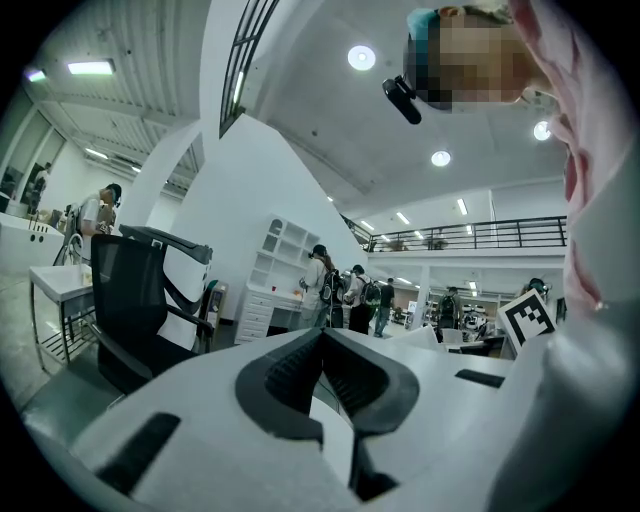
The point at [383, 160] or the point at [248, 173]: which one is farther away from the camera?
The point at [383, 160]
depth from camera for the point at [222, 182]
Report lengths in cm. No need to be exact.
196 cm
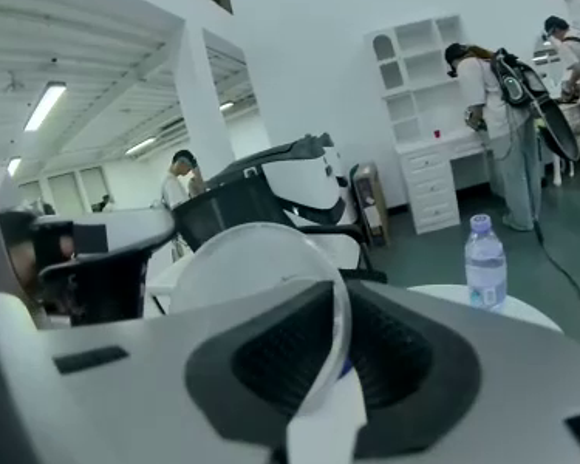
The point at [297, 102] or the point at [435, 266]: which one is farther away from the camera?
The point at [297, 102]
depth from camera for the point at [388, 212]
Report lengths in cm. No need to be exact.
237 cm
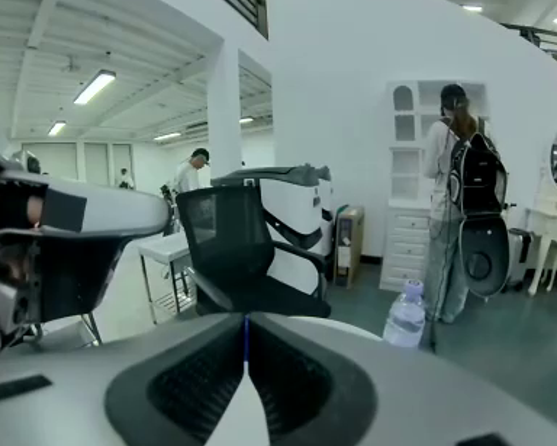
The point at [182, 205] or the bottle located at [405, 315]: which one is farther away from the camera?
The point at [182, 205]
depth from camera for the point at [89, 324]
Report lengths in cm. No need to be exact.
106 cm
